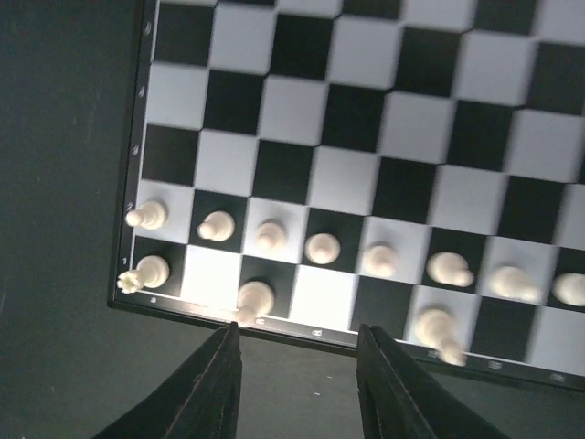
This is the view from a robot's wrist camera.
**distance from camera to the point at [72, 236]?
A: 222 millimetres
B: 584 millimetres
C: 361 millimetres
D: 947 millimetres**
A

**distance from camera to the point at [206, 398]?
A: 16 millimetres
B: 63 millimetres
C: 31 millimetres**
B

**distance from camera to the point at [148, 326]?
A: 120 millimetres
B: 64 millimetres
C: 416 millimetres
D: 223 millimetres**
D

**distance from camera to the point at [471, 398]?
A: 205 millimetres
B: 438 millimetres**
A

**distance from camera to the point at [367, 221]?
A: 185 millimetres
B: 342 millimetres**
A

